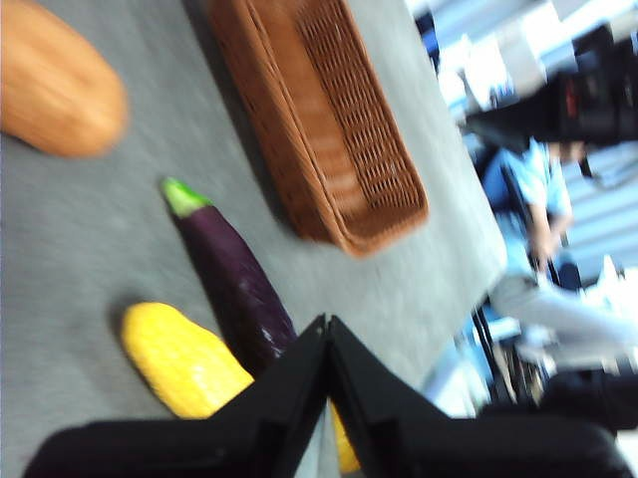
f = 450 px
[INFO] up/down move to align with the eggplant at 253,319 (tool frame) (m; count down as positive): 0.075
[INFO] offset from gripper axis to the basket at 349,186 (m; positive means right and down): (0.024, 0.042)
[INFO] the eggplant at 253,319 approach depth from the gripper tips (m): 0.134
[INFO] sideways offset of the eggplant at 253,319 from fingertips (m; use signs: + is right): -0.046
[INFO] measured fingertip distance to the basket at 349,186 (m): 0.353
